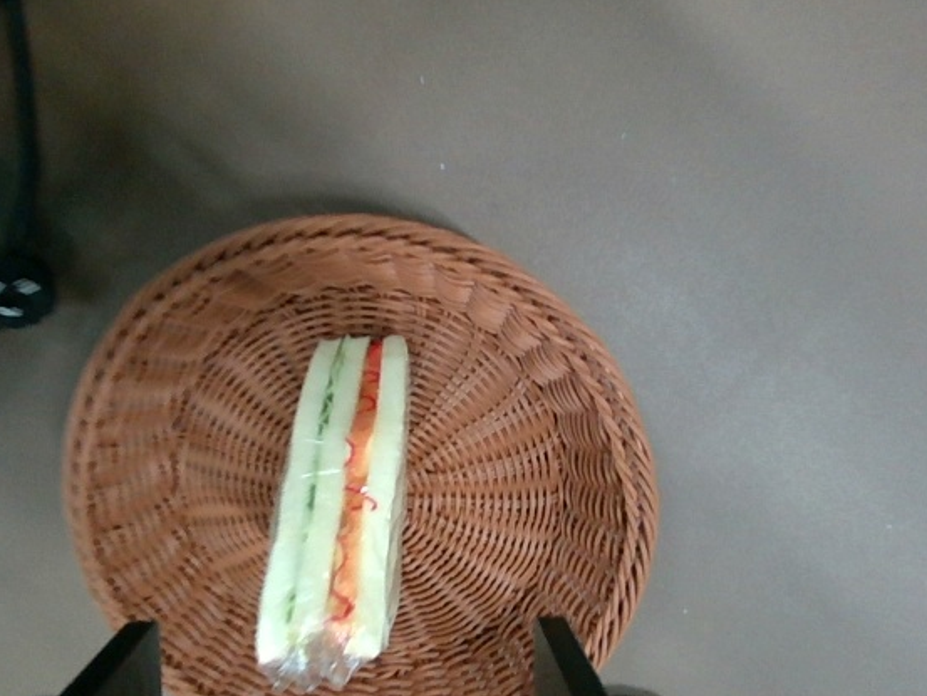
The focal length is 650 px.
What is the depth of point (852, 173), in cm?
32.4
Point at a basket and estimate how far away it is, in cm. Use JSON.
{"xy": [555, 462], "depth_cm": 35.4}
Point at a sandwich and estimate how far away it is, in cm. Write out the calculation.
Location: (336, 514)
Edges: (322, 681), (348, 335)
Span in the image = sqrt((348 - 322)^2 + (681 - 335)^2) = 347 px
Physical span: about 15.6 cm
Distance = focal length * physical span / span in the image = 650 * 15.6 / 347 = 29.2 cm
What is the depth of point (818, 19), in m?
0.311
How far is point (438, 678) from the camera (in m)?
0.356
